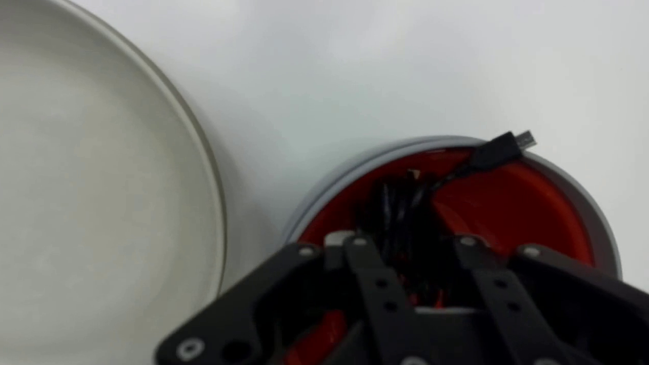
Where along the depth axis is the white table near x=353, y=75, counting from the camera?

22.3 cm

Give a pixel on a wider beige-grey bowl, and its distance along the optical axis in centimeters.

x=98, y=178, 20.5 cm

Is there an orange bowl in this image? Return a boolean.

true

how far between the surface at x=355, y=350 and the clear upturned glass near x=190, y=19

I don't see the clear upturned glass anywhere in the frame.

